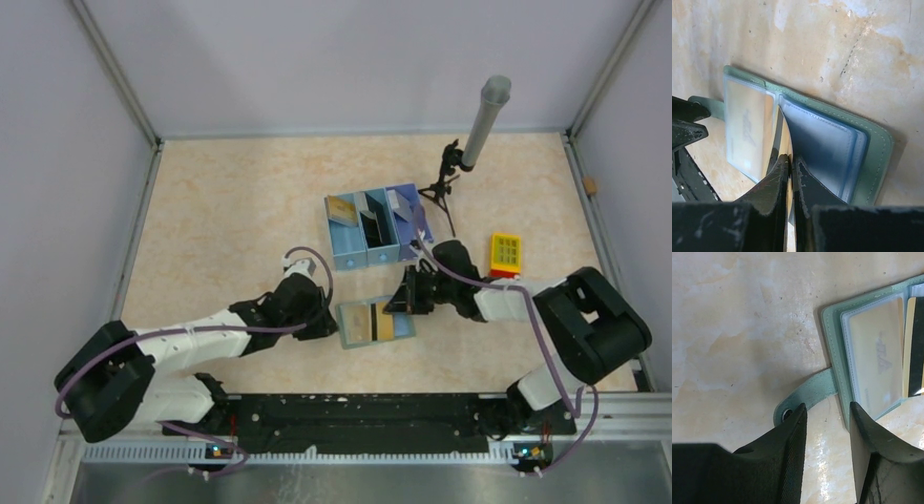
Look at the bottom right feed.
**Question:** Say whether the pale gold card seen at (876, 357) is left of the gripper. Answer in JSON.
**Answer:** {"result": false}

**Question:** How far is the strap seen at (810, 394) beyond where the jaws currently end, along the gripper axis? Give it in centimetres. Answer in JSON.
**Answer:** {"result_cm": 1.3}

**Question:** In the direction the gripper is pointing, how far off is the pale gold card seen at (876, 357)? Give it in centimetres. Answer in JSON.
**Answer:** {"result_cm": 4.2}

**Question:** gripper to the strap seen at (810, 394): go left or go right? Answer in JSON.
**Answer:** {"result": "left"}

